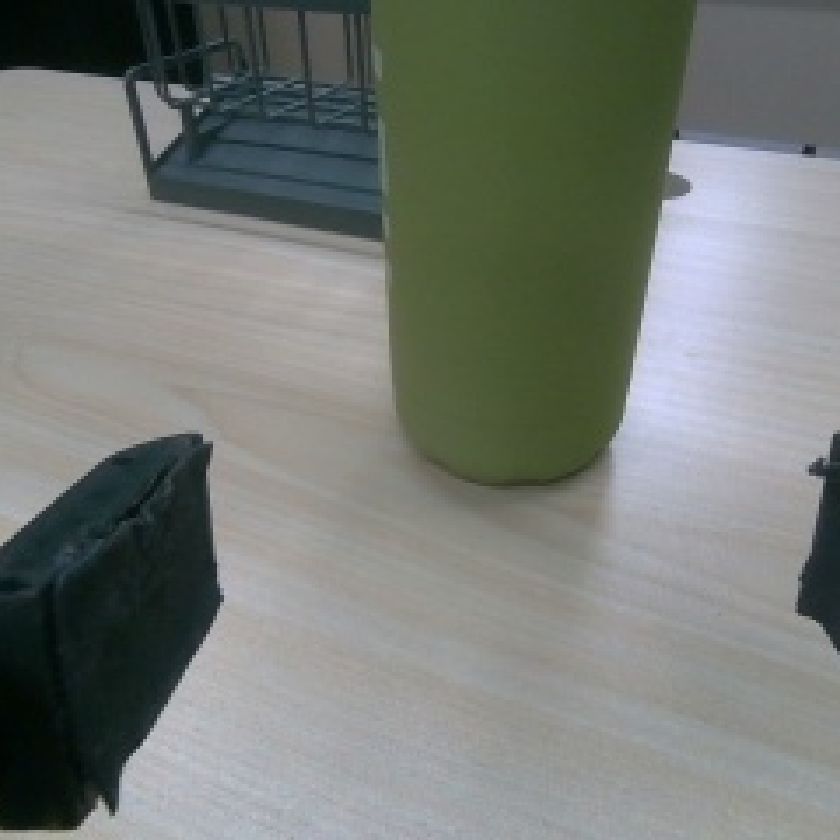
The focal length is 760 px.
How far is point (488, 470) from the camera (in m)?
0.212
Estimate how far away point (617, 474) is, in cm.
22.2
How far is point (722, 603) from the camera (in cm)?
18.5
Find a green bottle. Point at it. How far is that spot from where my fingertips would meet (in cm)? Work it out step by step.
Where the fingertips would meet: pixel (500, 464), depth ≈ 11.2 cm
Green bottle: pixel (523, 229), depth ≈ 16.7 cm
Ahead = object depth - fingertip depth = 16.7 - 11.2 = 5.5 cm
Right of the fingertips ≈ 0.9 cm
Down from the fingertips ≈ -4.8 cm
Total distance = √(ahead² + right² + down²) = √(5.5² + 0.9² + (-4.8)²) = 7.4 cm
